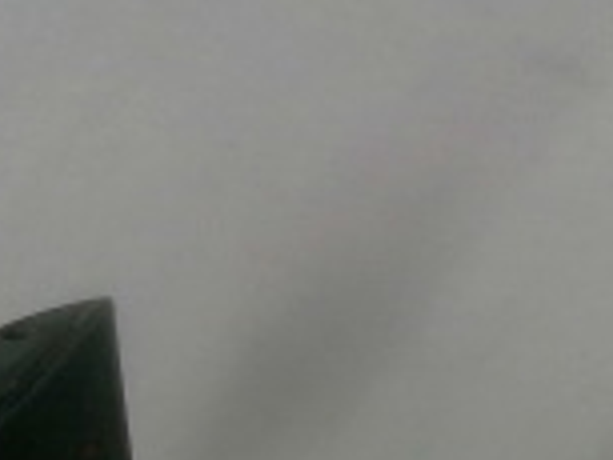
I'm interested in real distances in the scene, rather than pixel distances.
(1) Q: distance between the point at column 506, row 390 and the point at column 470, row 214?
Solution: about 4.7 cm
(2) Could you tell me how far apart the point at column 182, row 358 and the point at column 350, row 198 really are?
Solution: about 5.6 cm
(3) How far from the camera would you say the point at column 170, row 442 is?
Solution: about 21.6 cm
(4) I'd like the distance from the camera to the point at column 182, row 358.
Solution: about 21.3 cm
(5) Find the depth of the point at column 162, row 458.
Solution: about 21.7 cm
(6) What's the depth of the point at column 350, row 198 in this frame?
Solution: about 21.0 cm
